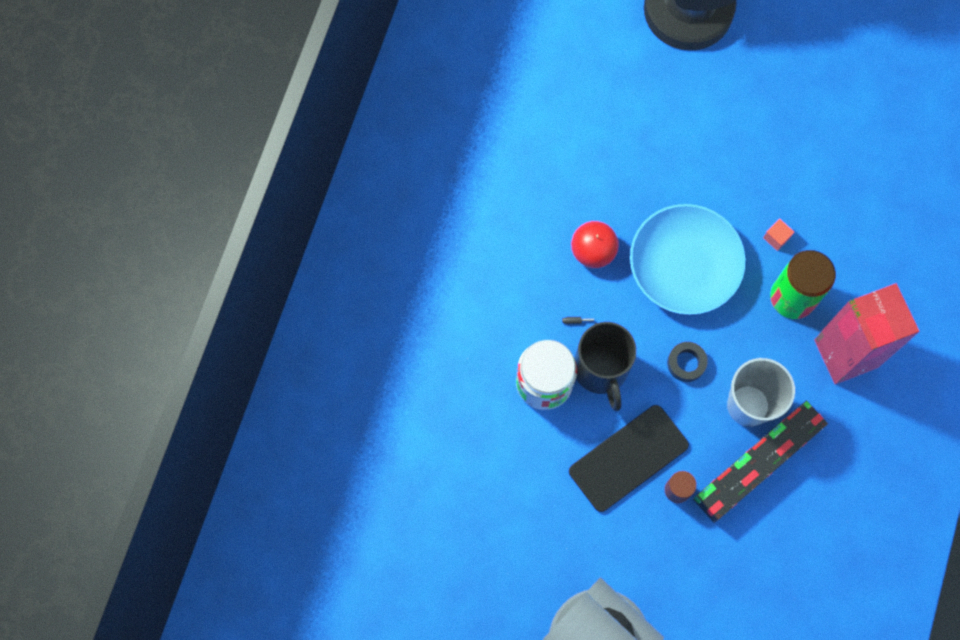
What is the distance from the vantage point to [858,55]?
2246mm

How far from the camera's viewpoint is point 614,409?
204.8 centimetres

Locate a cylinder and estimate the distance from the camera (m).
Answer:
(680,487), 2.020 m

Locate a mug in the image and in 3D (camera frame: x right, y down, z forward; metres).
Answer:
(605,360), at (0.175, 0.057, 2.115)

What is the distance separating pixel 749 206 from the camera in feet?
7.159

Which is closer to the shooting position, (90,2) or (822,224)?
(822,224)

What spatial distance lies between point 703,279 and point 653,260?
0.248 ft

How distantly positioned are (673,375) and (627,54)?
19.33 inches

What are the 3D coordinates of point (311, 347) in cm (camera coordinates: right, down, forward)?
(-23.5, 3.8, 211.9)

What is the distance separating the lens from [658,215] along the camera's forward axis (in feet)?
7.033

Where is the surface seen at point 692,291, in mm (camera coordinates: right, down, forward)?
(300, -40, 2143)

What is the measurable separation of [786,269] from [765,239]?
0.448 feet

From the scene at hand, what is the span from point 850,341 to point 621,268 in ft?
1.132

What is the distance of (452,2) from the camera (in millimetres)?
2260

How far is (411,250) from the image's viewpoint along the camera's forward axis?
2.158 meters

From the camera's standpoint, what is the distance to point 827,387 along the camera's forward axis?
6.934 ft

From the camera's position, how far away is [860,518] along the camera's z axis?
81.34 inches

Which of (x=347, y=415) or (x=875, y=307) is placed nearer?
(x=875, y=307)
